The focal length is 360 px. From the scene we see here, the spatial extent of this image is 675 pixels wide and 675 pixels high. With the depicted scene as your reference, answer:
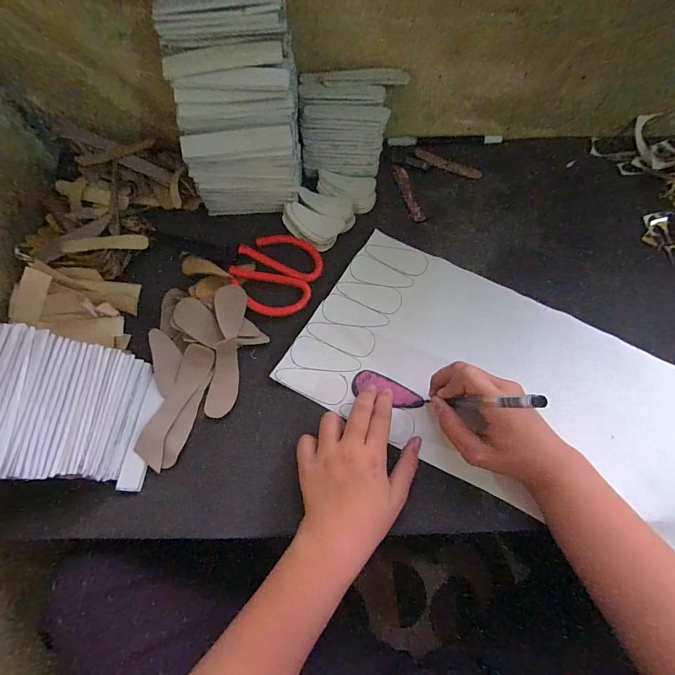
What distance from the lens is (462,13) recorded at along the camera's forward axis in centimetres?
33.9

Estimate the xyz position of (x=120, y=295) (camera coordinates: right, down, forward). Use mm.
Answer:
(-228, -44, 375)

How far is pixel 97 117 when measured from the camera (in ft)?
1.359

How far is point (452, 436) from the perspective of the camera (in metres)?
0.301

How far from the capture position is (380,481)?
0.958 feet

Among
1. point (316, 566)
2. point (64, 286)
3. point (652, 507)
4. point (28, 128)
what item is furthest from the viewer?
point (28, 128)

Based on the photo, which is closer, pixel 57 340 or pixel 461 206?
pixel 57 340

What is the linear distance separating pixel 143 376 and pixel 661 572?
445 mm

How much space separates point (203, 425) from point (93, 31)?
1.292 ft

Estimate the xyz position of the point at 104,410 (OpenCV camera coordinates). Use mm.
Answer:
(-204, 64, 312)

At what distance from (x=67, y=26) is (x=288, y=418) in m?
0.431

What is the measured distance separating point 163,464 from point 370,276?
27.7 centimetres

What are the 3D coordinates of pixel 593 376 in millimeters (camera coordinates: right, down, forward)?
(255, 39, 356)

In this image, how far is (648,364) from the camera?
0.359m

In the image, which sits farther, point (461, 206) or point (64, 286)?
point (461, 206)

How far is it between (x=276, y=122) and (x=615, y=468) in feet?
1.493

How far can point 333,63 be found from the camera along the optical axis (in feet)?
1.187

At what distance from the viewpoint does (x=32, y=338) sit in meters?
0.276

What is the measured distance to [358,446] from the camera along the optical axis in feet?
0.985

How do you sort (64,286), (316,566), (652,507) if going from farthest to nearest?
(64,286)
(652,507)
(316,566)

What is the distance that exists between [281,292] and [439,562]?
1.264 ft

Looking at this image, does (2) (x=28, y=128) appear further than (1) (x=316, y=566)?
Yes

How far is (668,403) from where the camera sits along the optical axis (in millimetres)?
341
